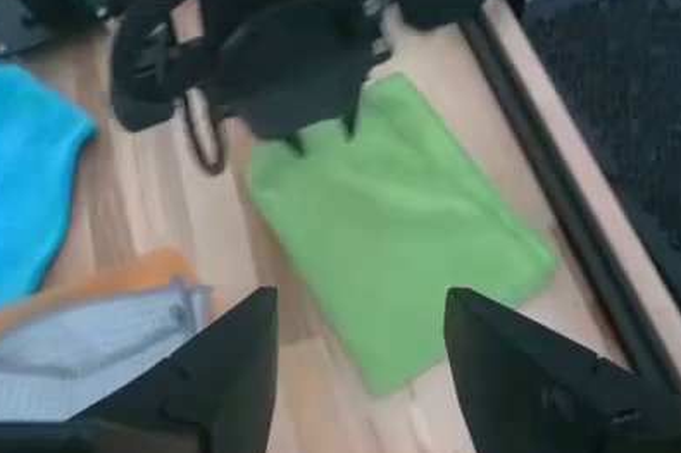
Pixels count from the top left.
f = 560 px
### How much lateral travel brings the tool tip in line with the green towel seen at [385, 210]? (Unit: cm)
Close to 4.6 centimeters to the right.

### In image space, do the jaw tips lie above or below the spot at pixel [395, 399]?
The jaw tips appear above the spot at pixel [395, 399] in the shot.

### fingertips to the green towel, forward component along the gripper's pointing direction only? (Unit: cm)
Close to 29.6 centimeters.

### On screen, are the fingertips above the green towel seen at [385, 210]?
No.

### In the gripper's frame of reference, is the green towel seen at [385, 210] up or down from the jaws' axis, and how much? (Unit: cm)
Move the gripper 9.2 centimeters down.

